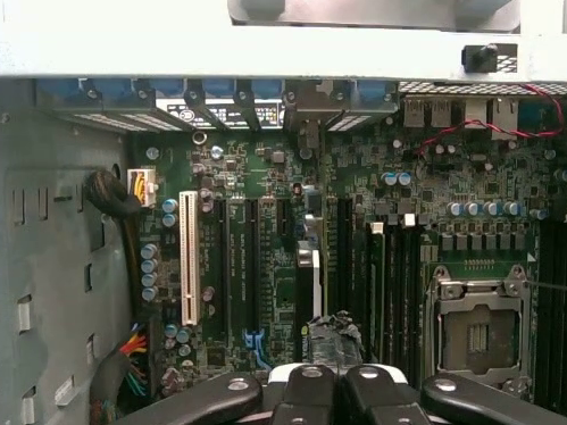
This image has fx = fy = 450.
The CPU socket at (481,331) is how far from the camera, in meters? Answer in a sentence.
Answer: Relative to the camera, the CPU socket at (481,331) sits at a depth of 0.31 meters.
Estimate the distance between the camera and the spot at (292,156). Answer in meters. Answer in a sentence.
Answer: The spot at (292,156) lies at roughly 0.30 meters from the camera.
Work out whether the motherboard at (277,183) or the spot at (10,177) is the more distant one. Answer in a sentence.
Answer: Out of the motherboard at (277,183) and the spot at (10,177), the one further from the camera is the motherboard at (277,183).
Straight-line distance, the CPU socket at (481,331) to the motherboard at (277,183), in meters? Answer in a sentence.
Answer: The Euclidean distance from the CPU socket at (481,331) to the motherboard at (277,183) measures 0.18 meters.
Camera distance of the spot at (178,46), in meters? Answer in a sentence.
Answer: The spot at (178,46) lies at roughly 0.15 meters from the camera.
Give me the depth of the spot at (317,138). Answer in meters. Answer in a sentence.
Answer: From where the picture was taken, the spot at (317,138) is about 0.29 meters away.
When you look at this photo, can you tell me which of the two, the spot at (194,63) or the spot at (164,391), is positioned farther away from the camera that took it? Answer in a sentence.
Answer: Between the spot at (194,63) and the spot at (164,391), the object deeper in the scene is the spot at (164,391).
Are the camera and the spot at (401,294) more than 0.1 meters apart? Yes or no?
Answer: yes
